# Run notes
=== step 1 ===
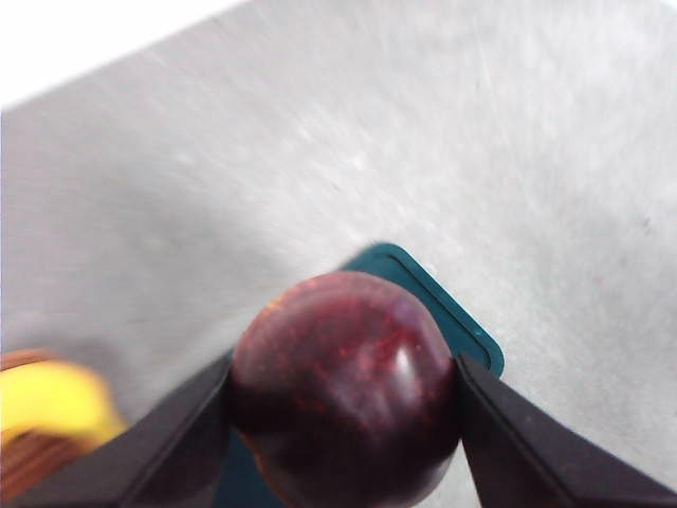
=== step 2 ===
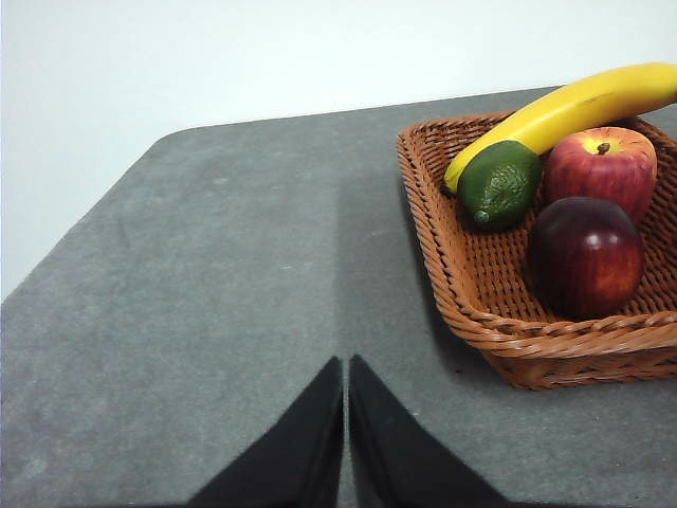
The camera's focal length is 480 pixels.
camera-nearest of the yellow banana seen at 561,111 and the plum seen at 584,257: The plum
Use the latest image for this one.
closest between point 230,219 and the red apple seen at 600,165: The red apple seen at 600,165
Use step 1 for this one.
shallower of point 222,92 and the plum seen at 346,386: The plum seen at 346,386
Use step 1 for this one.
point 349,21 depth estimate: 60.4 centimeters
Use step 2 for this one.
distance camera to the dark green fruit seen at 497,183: 33.8 centimeters
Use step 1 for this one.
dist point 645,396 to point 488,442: 41.5 centimeters
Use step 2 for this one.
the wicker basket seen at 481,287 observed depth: 31.6 centimeters
